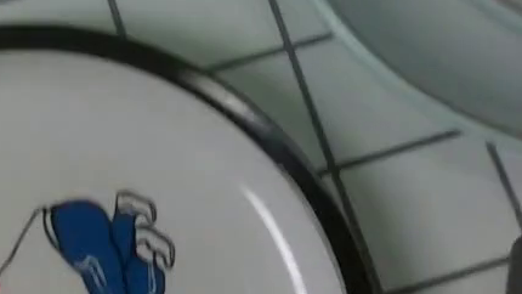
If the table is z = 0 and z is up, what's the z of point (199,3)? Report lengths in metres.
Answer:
around 0.000 m
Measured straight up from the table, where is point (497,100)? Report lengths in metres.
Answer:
around 0.015 m
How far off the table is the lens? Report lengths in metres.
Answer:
around 0.315 m
